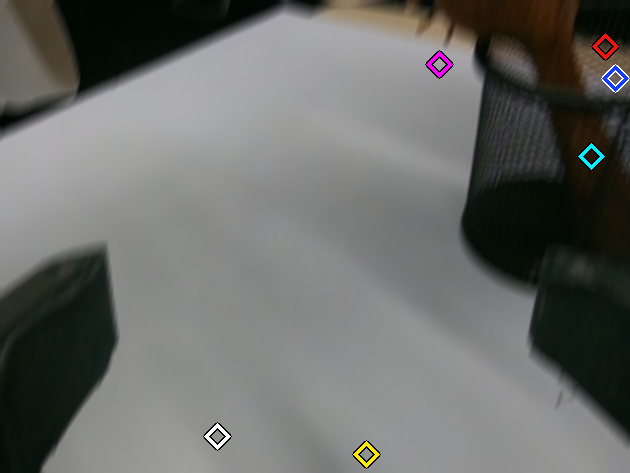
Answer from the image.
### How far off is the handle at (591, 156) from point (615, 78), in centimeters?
6.5 centimeters

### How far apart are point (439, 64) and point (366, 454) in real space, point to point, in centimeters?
32.9 centimeters

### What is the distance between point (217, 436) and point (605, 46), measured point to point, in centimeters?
23.3 centimeters

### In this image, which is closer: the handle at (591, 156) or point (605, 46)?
The handle at (591, 156)

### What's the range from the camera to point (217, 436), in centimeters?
17.4 centimeters

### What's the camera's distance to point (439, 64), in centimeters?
37.9 centimeters

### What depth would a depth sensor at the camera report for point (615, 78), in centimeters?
19.5 centimeters

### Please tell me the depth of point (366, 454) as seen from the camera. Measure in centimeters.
16.4 centimeters

